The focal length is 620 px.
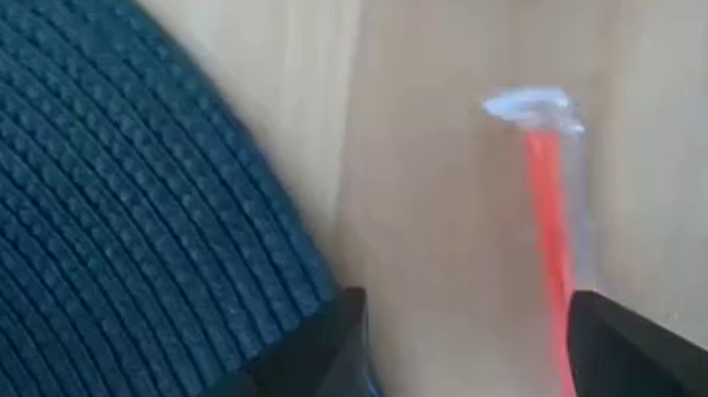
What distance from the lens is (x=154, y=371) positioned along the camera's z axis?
0.142 m

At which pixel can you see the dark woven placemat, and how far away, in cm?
[45, 210], 14.5 cm

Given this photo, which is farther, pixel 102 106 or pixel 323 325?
pixel 102 106

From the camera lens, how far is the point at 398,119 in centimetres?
13.2

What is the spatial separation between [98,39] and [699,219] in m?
0.134

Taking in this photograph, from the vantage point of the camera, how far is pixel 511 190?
128 millimetres

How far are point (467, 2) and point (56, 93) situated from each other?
3.62 inches

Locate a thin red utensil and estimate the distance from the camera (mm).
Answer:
(551, 248), 127 mm

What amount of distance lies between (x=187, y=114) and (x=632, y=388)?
10.3 cm

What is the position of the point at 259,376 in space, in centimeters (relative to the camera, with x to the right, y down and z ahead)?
(-1.1, 2.1, 7.2)

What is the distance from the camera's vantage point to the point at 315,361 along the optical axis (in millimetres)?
76

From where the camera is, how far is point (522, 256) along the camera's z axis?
12.8 cm

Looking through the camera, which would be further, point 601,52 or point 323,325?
point 601,52

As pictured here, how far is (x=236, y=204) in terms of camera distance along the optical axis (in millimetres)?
137

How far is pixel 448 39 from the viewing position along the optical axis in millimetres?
129

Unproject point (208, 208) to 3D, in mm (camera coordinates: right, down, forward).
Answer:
(-31, 2, 137)

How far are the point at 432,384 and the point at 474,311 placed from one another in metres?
0.019

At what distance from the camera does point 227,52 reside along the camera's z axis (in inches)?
5.43
